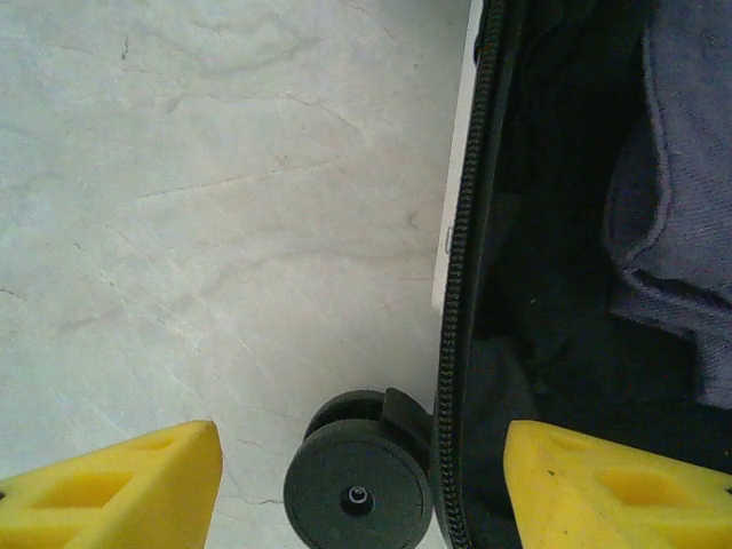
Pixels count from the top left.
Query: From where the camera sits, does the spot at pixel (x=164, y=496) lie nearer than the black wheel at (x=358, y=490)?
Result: Yep
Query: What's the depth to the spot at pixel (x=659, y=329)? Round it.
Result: 16 cm
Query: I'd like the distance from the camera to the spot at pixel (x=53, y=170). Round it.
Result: 23 cm
